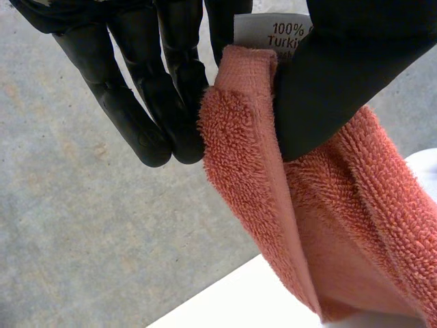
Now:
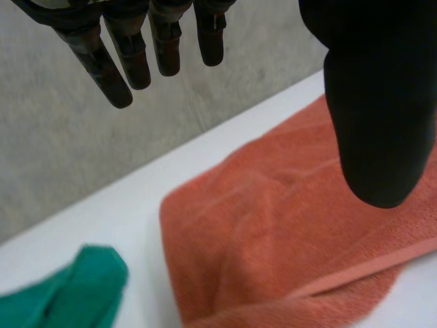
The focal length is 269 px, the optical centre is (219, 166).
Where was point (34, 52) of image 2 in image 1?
[118, 195]
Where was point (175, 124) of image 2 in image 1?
[233, 247]
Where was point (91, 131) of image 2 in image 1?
[157, 259]
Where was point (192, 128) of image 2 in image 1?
[250, 249]
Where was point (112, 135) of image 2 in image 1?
[175, 261]
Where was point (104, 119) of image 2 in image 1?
[170, 247]
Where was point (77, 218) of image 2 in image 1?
out of view
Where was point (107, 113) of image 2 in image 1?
[172, 241]
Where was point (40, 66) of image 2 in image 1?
[121, 206]
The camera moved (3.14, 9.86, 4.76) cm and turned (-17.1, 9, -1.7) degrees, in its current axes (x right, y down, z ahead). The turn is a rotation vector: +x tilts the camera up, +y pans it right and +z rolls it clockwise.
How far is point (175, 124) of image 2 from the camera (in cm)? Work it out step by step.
Match in image 1: (233, 247)
Lens distortion: small
Corrected for the turn = (233, 247) rotated by (17.1, -9, 1.7) degrees = (189, 164)
Parallax in y = 164 − 124 = 40 px
Pixels from centre = 164 − 166 = -2 px
Depth = (focal length × move down − pixels from centre × move ahead) ÷ parallax = (269 × 9.86 − (-2) × 4.76) ÷ 40 = (2652.34 − (-9.52)) ÷ 40 = 2661.86 ÷ 40 = 66.5 cm
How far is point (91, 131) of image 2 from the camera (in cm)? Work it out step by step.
Match in image 1: (157, 259)
Lens distortion: small
Corrected for the turn = (157, 259) rotated by (17.1, -9, 1.7) degrees = (113, 175)
Parallax in y = 175 − 131 = 44 px
Pixels from centre = 175 − 166 = 9 px
Depth = (focal length × move down − pixels from centre × move ahead) ÷ parallax = (269 × 9.86 − 9 × 4.76) ÷ 44 = (2652.34 − 42.84) ÷ 44 = 2609.5 ÷ 44 = 59.3 cm
